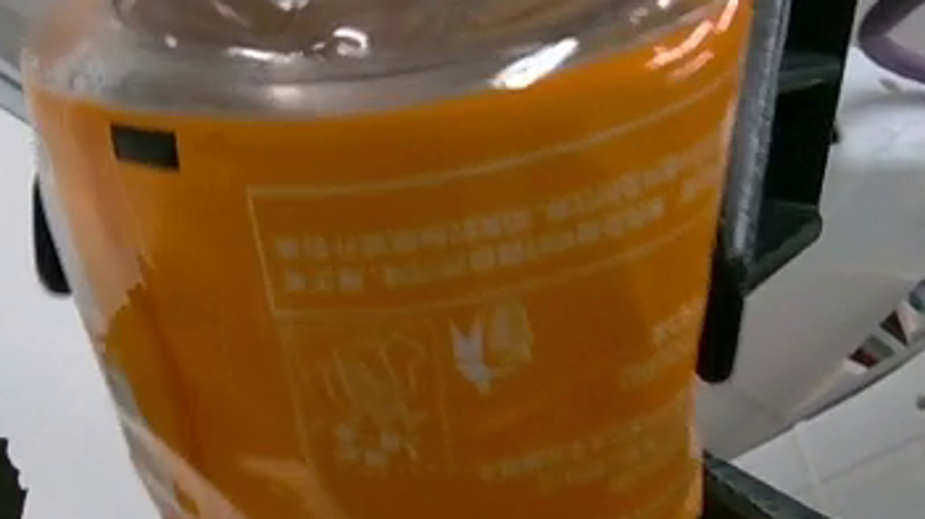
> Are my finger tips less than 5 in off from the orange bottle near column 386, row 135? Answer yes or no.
yes
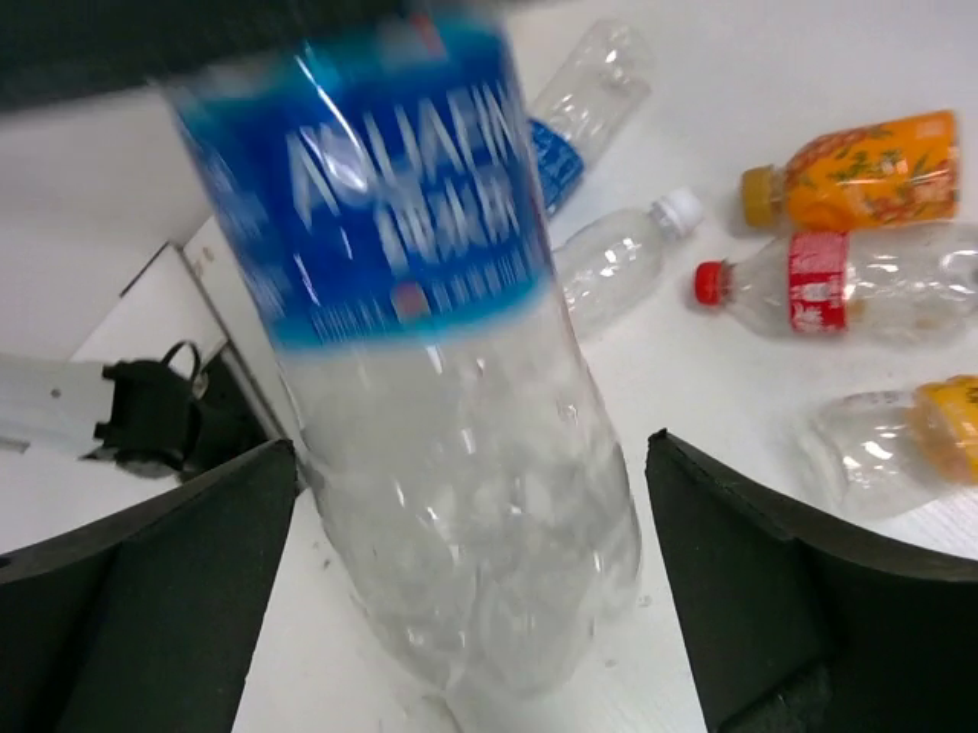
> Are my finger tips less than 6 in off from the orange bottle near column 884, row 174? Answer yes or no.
no
